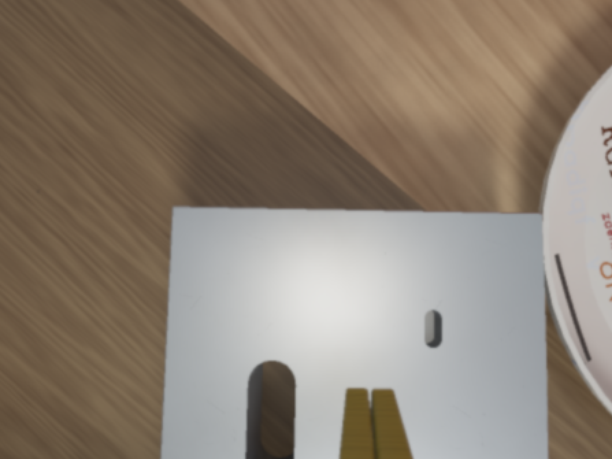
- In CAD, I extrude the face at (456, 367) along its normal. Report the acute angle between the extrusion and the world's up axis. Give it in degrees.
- Approx. 0 deg
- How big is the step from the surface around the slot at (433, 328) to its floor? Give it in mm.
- Approx. 11 mm
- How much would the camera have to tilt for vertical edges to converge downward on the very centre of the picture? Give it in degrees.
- Approx. 6 deg
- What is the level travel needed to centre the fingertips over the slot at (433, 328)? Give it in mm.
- Approx. 28 mm
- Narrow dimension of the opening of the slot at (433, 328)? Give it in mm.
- Approx. 6 mm
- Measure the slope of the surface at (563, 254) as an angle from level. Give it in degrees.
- Approx. 24 deg
